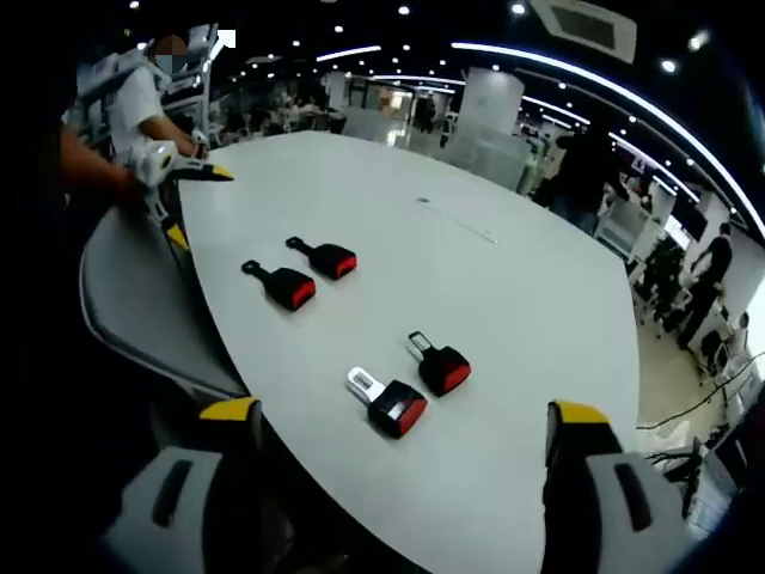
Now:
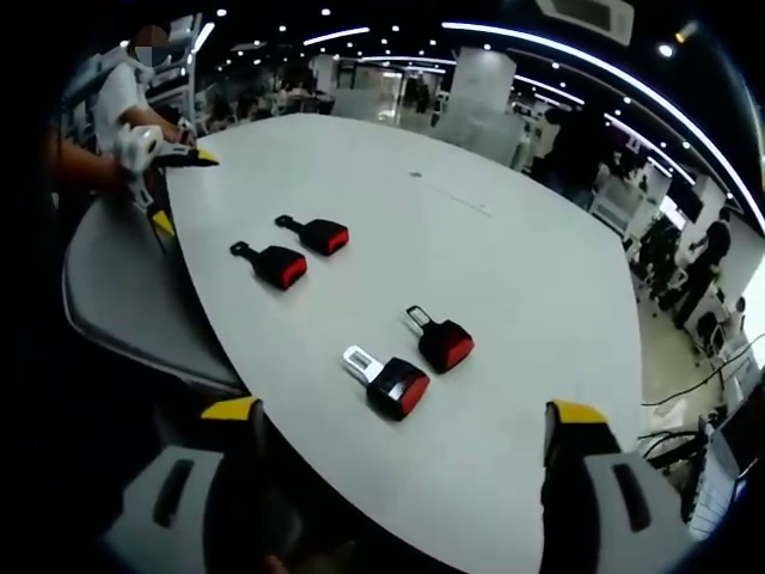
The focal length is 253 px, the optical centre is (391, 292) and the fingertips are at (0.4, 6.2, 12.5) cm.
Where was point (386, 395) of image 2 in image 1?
[386, 415]
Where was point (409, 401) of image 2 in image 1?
[407, 421]
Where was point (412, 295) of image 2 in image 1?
[415, 321]
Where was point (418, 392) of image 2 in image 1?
[416, 413]
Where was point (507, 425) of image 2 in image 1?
[502, 447]
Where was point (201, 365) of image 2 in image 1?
[213, 377]
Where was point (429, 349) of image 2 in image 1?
[428, 374]
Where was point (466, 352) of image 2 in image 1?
[463, 377]
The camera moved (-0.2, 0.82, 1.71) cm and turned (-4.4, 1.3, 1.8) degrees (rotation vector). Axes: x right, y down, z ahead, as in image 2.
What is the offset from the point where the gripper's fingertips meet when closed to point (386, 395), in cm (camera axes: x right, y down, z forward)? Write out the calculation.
In image 1: (386, 415)
Lens distortion: small
Corrected for the turn = (386, 415) rotated by (4.4, -1.3, -1.8) degrees = (384, 392)
Parallax in y = 392 - 395 = -3 px, too small to triangulate
Estimated depth ~ 21.4 cm
Right of the camera ~ -0.5 cm
Down from the camera ~ 9.3 cm
From the fingertips = (right, down, depth) - fingertips = (-0.5, 9.3, 21.4) - (0.4, 6.2, 12.5) = (-0.9, 3.1, 8.9) cm
Between the fingers? no
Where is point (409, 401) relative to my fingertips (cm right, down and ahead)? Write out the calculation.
In image 1: (407, 421)
Lens distortion: small
Corrected for the turn = (407, 421) rotated by (4.4, -1.3, -1.8) degrees = (404, 397)
Parallax in x = 404 - 409 = -5 px, too small to triangulate
Estimated depth ~ 21.6 cm
Right of the camera ~ 1.6 cm
Down from the camera ~ 10.0 cm
From the fingertips = (right, down, depth) - fingertips = (1.6, 10.0, 21.6) - (0.4, 6.2, 12.5) = (1.2, 3.8, 9.1) cm
Between the fingers? no
